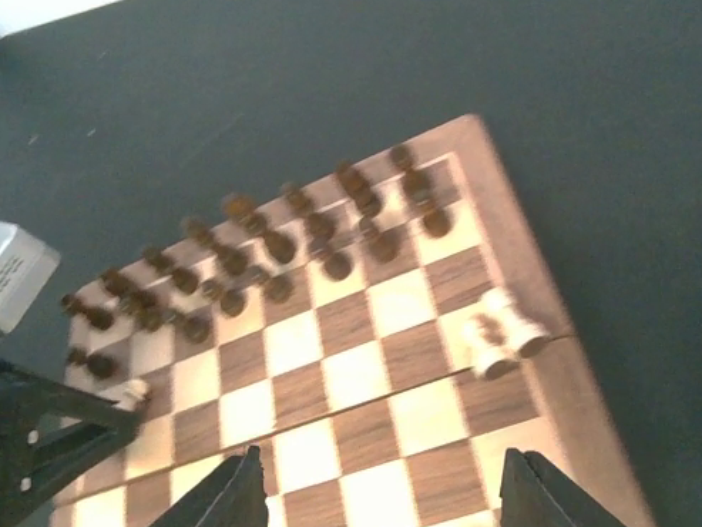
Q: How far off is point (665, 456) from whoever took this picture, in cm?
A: 21.8 centimeters
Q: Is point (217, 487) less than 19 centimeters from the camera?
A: yes
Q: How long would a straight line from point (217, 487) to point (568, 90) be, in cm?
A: 31.6 centimeters
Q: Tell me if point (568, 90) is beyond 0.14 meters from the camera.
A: yes
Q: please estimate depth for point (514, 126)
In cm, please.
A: 32.7 centimeters
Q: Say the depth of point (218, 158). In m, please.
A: 0.426 meters
